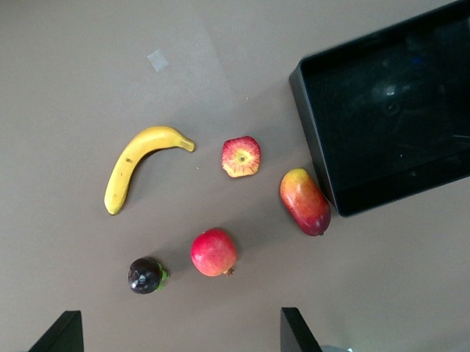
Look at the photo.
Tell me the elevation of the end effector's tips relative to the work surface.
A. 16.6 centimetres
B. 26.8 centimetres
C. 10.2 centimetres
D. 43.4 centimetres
D.
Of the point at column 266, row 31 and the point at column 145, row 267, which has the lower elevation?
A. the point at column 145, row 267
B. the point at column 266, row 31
B.
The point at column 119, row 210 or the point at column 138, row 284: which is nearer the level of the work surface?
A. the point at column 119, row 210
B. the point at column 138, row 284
A.
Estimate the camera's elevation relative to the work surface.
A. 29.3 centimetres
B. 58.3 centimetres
B.
